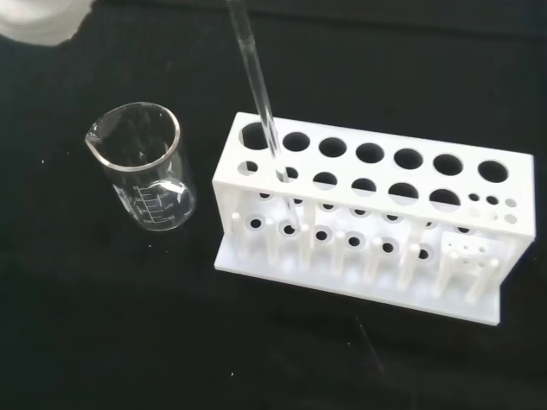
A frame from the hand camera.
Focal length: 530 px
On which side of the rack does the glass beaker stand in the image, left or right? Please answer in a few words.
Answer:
On the left
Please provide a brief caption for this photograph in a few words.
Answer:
Laboratory glassware and a test tube rack
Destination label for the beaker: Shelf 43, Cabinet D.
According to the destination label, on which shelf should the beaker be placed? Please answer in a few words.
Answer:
Shelf 43
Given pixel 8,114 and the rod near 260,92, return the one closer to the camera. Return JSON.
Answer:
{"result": "rod near 260,92"}
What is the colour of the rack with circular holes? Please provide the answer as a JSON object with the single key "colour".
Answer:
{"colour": "white"}
